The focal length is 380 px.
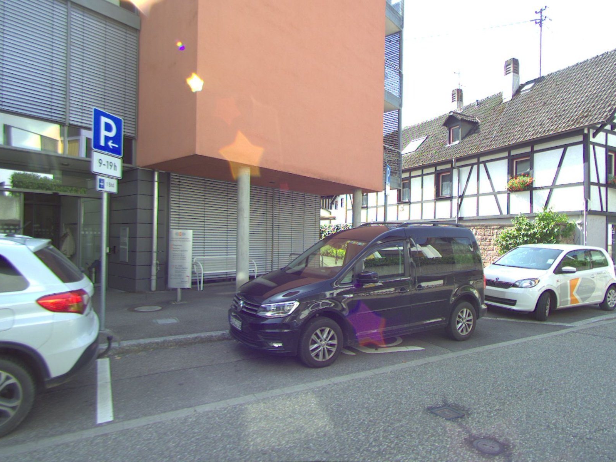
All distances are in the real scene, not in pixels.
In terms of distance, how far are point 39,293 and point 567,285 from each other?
9015 millimetres

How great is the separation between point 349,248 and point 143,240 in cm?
552

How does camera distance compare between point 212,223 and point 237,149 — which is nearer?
point 237,149

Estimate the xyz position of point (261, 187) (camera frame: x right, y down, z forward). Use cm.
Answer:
(-152, -138, 1253)

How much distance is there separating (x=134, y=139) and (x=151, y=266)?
2.99 m

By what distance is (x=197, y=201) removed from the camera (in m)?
10.7

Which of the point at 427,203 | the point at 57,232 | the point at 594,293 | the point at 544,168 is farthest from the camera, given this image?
the point at 427,203

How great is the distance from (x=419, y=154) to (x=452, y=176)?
3.26 m

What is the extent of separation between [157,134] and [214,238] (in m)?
3.49

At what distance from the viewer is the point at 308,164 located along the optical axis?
10.4m

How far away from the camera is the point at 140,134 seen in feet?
30.0

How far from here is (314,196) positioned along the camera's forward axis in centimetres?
1453

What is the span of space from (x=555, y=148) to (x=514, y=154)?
5.47ft

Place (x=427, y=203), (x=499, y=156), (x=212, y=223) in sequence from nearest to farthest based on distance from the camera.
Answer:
(x=212, y=223)
(x=499, y=156)
(x=427, y=203)

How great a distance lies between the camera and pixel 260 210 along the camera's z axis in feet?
41.2

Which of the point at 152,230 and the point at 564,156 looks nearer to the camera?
the point at 152,230

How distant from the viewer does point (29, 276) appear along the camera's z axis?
131 inches

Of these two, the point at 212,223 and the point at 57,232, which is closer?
the point at 212,223

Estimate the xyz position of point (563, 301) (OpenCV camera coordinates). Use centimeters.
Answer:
(537, 142, 781)

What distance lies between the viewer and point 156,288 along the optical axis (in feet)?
31.7

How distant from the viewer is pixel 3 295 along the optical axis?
3.14 metres

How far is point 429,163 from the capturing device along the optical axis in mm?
19542

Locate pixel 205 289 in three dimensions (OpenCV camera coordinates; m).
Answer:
(-2.65, 1.45, 9.85)
